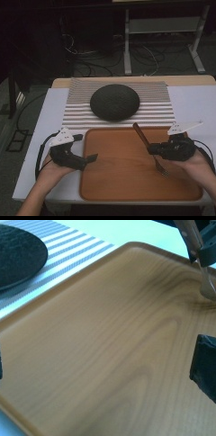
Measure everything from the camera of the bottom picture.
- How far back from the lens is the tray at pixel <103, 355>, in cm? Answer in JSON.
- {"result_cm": 19.6}
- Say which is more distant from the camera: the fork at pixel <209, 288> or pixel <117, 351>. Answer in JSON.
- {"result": "fork at pixel <209, 288>"}
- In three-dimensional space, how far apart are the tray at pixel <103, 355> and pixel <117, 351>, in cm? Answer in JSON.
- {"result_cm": 1.7}
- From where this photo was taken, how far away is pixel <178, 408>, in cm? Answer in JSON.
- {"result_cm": 17.5}
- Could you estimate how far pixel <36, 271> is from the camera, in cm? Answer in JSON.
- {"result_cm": 24.0}
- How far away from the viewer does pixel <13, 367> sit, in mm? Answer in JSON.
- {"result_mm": 163}
